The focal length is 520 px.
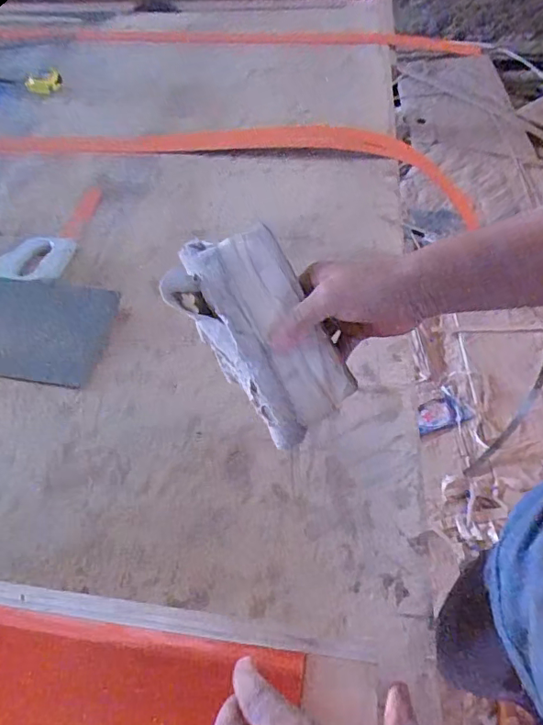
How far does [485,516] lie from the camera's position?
128.5cm

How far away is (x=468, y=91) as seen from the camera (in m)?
2.469

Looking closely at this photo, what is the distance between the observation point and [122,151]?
1.034m

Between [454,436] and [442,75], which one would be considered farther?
[442,75]

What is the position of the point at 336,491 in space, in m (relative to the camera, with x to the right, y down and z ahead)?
(0.072, 0.143, 0.573)

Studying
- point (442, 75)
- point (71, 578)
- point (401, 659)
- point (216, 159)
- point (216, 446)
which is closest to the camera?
point (401, 659)

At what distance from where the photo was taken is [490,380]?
1574 millimetres

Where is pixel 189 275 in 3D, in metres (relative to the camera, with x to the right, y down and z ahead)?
(-0.075, -0.079, 0.472)

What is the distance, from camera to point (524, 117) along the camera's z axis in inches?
94.78

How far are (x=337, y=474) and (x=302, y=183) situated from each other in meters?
0.554

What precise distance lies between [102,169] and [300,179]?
1.291 feet

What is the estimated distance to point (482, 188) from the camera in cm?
200.0

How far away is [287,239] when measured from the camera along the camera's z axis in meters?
0.837

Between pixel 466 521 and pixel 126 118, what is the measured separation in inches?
50.99

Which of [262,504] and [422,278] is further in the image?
[262,504]

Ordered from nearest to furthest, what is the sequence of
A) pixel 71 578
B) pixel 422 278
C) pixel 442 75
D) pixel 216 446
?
pixel 422 278 < pixel 71 578 < pixel 216 446 < pixel 442 75

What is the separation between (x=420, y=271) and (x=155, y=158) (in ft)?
2.539

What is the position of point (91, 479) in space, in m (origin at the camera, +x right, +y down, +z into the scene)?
(-0.209, 0.136, 0.600)

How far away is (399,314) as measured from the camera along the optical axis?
1.416ft

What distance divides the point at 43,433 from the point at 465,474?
1118 millimetres

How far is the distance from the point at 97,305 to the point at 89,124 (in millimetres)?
767

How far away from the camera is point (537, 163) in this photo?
2064 millimetres

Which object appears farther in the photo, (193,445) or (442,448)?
(442,448)
